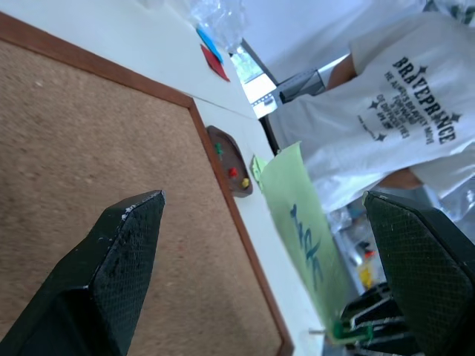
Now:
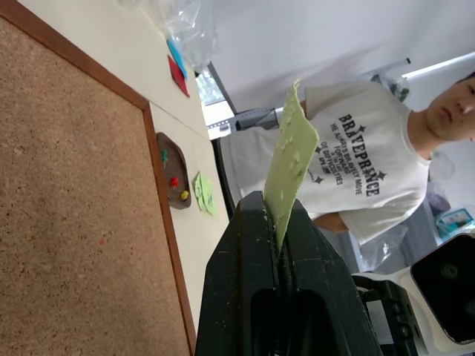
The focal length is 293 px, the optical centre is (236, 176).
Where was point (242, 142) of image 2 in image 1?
[291, 114]
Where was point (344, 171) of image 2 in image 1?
[408, 122]
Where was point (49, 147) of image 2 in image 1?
[114, 170]
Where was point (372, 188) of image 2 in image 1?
[446, 134]
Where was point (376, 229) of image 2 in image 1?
[458, 178]
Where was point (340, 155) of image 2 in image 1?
[401, 105]
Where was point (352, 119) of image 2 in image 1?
[409, 62]
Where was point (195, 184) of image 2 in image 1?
[253, 168]
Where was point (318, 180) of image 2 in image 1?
[381, 137]
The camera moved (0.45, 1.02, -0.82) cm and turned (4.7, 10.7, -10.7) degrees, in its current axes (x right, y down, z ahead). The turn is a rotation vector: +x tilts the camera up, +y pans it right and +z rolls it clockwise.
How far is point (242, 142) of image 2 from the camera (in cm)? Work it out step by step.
Same point in image 1: (291, 114)
Lens distortion: small
With the camera's turn undone = (291, 114) rotated by (-4.7, -10.7, 10.7) degrees = (244, 146)
Parallax in y = 146 − 142 = 4 px, too small to triangulate
Depth by eye ≈ 94.8 cm
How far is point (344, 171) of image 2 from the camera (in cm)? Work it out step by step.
Same point in image 1: (408, 122)
Lens distortion: small
With the camera's turn undone = (408, 122) rotated by (-4.7, -10.7, 10.7) degrees = (344, 175)
Parallax in y = 175 − 171 = 4 px, too small to triangulate
Depth by eye ≈ 90.7 cm
